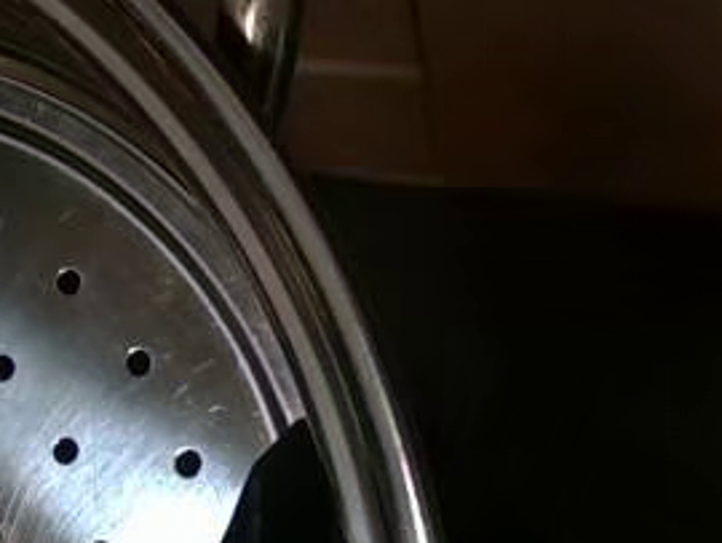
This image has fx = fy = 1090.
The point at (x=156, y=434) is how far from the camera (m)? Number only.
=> 0.150
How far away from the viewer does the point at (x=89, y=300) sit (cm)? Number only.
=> 15.4
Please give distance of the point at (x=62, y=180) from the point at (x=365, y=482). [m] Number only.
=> 0.093
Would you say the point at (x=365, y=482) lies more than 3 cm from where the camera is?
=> Yes
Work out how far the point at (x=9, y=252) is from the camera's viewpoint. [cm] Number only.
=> 15.9
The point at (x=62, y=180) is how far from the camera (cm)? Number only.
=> 15.6
